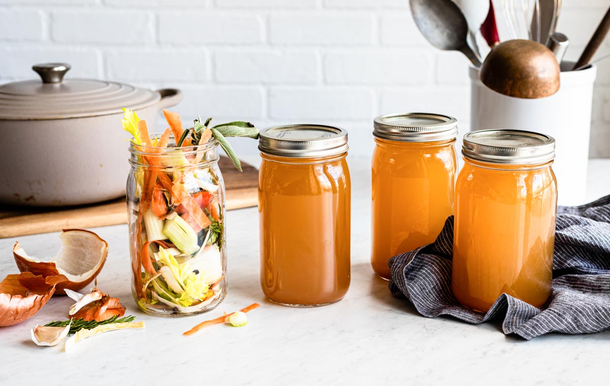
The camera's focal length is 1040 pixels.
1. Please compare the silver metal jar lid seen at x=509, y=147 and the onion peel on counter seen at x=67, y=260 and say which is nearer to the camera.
the silver metal jar lid
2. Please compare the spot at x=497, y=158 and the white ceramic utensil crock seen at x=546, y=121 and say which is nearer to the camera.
the spot at x=497, y=158
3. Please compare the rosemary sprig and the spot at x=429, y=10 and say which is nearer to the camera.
the rosemary sprig
